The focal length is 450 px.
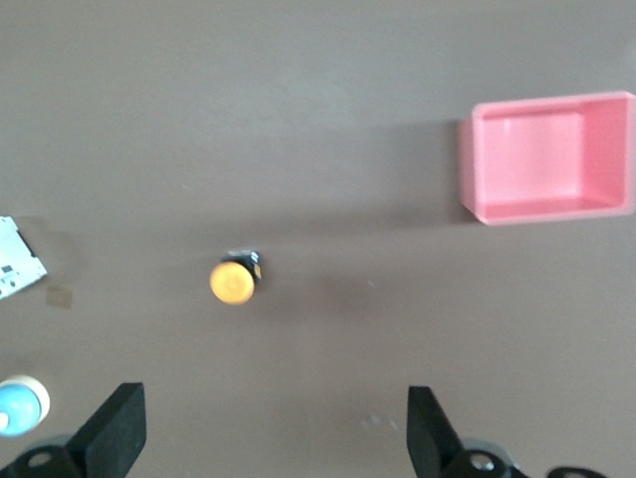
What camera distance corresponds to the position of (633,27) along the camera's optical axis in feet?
1.500

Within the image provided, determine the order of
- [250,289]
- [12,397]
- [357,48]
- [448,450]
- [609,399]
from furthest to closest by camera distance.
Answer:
[609,399]
[12,397]
[357,48]
[250,289]
[448,450]

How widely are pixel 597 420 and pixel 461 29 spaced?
1.566 feet

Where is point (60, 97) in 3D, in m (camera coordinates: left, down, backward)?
(0.272, -0.149, -0.462)

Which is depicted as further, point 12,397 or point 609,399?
point 609,399

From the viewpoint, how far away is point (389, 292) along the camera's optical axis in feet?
1.658

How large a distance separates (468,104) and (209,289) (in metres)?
0.345

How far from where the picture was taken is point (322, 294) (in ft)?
1.657

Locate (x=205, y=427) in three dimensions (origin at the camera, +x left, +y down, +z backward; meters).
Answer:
(0.135, 0.226, -0.534)

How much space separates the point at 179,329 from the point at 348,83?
1.081 ft

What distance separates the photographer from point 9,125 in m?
0.467

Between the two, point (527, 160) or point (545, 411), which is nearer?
point (527, 160)

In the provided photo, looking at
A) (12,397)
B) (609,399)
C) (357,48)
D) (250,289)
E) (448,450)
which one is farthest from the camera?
(609,399)

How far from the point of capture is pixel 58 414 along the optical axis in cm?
52.9

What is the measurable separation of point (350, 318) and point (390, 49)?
0.293m

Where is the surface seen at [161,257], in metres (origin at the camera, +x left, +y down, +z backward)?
(0.175, 0.021, -0.495)

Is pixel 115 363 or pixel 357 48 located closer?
pixel 357 48

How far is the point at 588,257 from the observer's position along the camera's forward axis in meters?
0.501

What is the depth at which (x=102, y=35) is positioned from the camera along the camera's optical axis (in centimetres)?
45.2

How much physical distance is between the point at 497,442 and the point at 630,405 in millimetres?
162

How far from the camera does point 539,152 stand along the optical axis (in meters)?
0.479

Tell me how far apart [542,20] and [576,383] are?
407 millimetres

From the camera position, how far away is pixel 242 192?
48.3 cm
